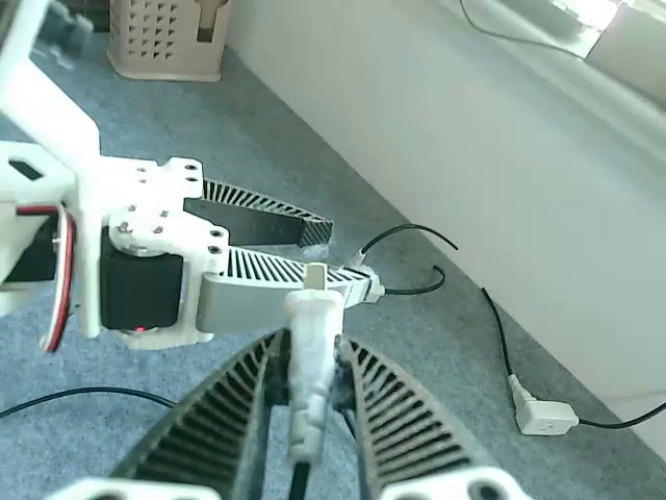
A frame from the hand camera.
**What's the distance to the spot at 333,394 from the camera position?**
Roughly 11.2 centimeters

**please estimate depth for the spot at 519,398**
Roughly 44.6 centimeters

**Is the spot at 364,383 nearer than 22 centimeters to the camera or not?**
Yes

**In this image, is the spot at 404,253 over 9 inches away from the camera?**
Yes

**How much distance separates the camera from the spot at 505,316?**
Roughly 52.3 centimeters

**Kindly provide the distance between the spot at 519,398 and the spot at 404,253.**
Roughly 18.5 centimeters

